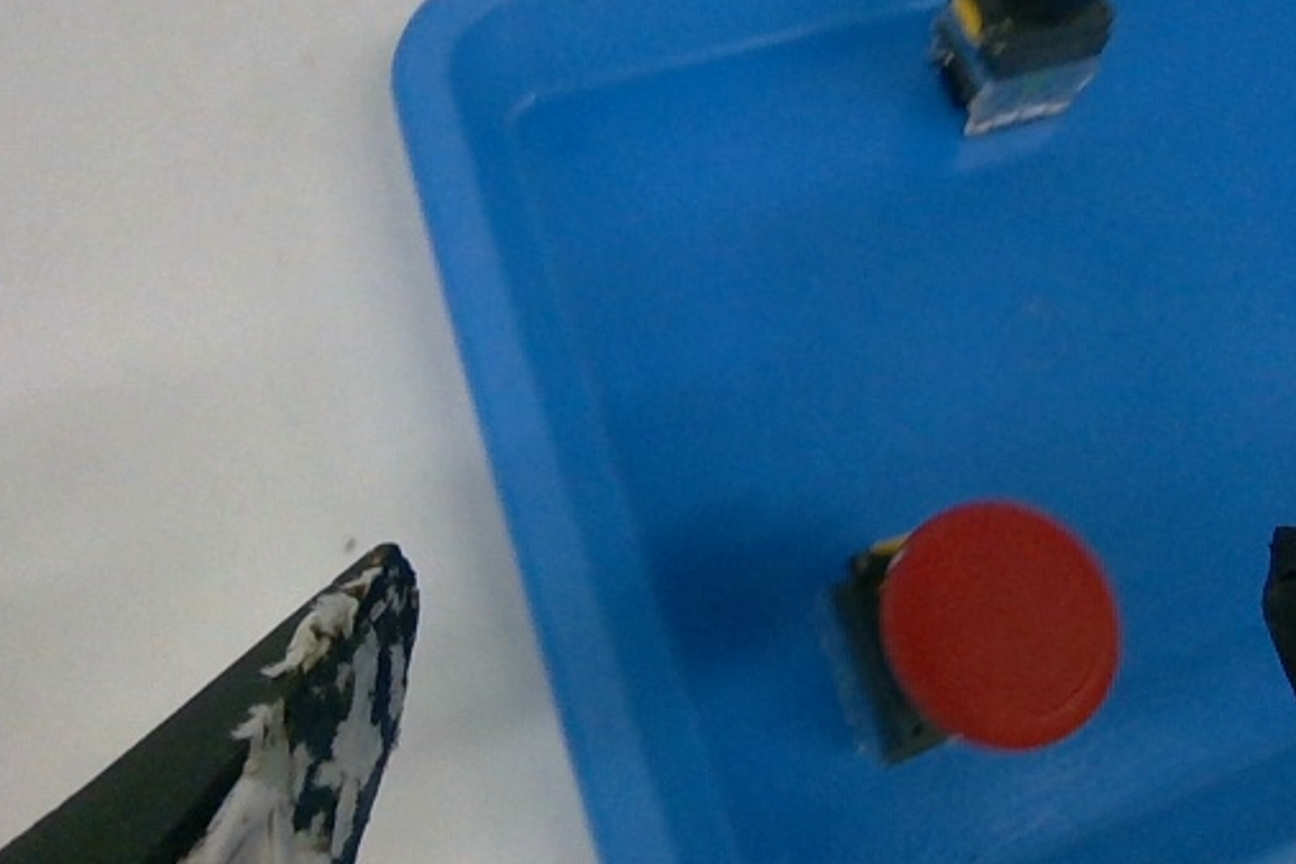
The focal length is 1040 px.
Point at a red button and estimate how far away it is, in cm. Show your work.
Location: (1000, 622)
Edges: (1000, 502), (1000, 750)
Size in pixels = 750 - 502 = 248 px
Physical size ~ 3.9 cm
Depth = focal length * physical size / size in pixels = 1040 * 3.9 / 248 = 16.4 cm
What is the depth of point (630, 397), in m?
0.252
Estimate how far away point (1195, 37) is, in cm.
31.1
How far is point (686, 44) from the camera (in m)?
0.287
